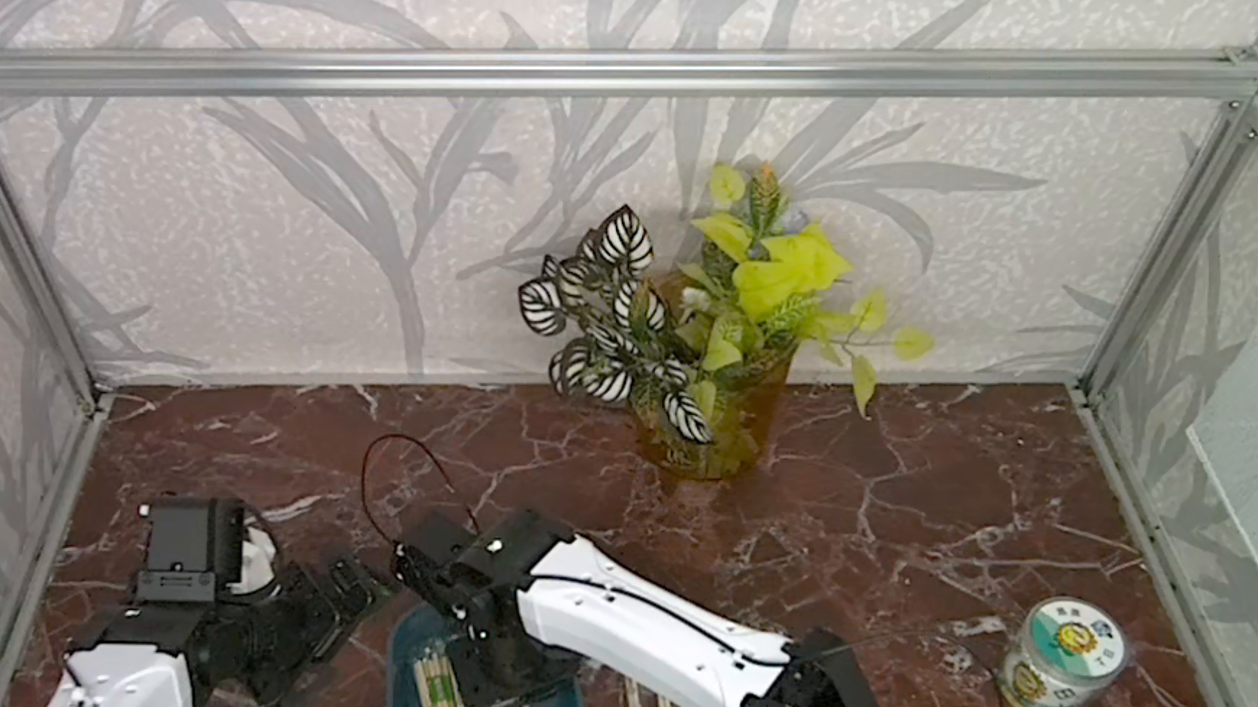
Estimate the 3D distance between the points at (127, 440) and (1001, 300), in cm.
98.8
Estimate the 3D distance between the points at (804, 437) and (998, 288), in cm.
27.3
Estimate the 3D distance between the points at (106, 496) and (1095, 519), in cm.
104.6
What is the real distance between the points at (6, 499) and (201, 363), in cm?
26.2
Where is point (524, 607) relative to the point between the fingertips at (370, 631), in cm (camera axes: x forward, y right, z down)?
-17.2, 13.0, -4.1
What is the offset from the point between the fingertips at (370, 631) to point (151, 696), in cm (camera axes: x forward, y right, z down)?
-29.8, -7.0, -0.8
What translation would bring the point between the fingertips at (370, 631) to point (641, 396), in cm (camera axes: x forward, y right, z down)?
11.1, 23.3, -20.1
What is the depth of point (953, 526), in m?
1.106
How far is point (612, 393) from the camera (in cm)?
100.1
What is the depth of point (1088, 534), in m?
1.102
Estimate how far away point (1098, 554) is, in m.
1.079
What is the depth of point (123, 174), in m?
1.055
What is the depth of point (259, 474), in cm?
114.9
